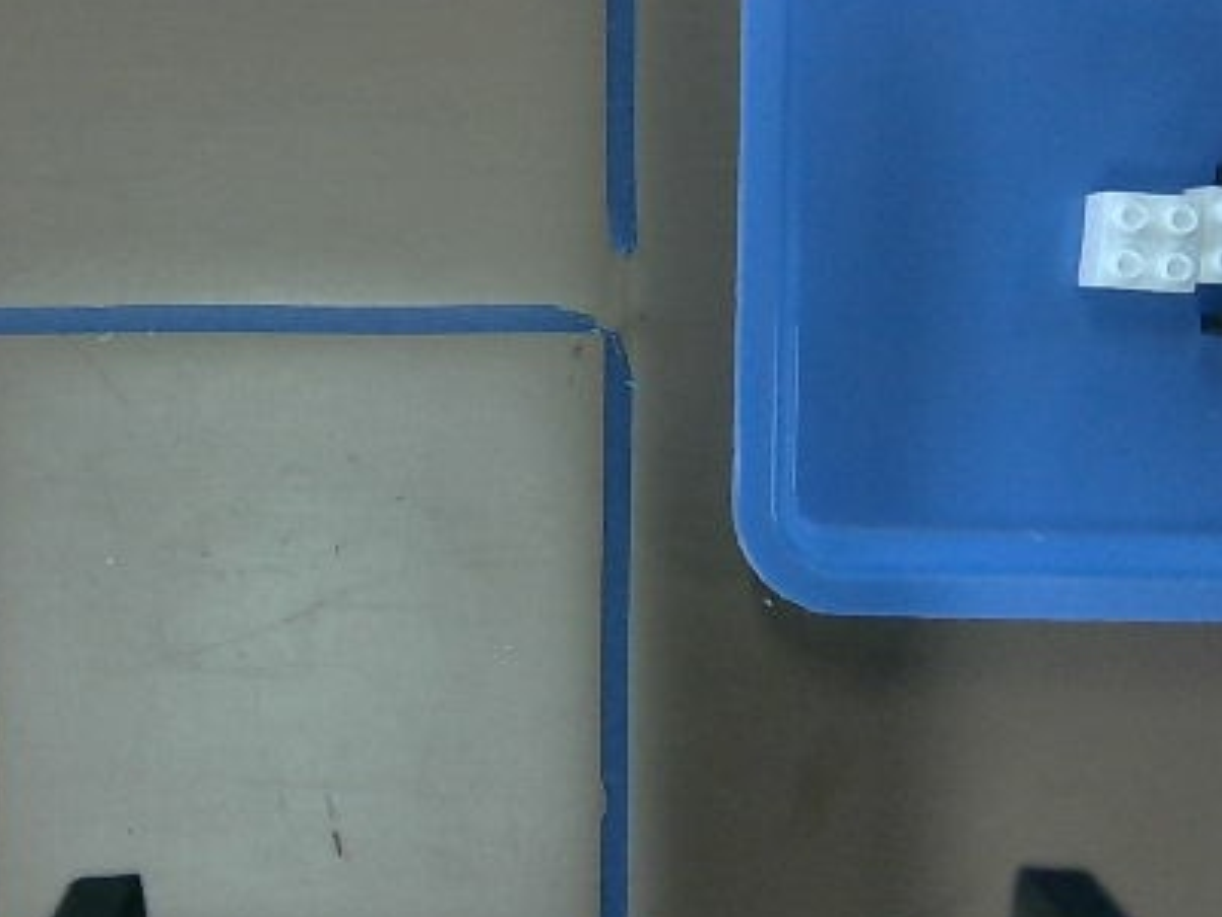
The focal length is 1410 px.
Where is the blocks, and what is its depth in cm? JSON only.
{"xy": [1193, 245], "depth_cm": 47.2}
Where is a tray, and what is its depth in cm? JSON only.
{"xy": [775, 257], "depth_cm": 47.1}
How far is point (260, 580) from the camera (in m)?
0.523
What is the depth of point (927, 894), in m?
0.517
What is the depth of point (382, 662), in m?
0.522
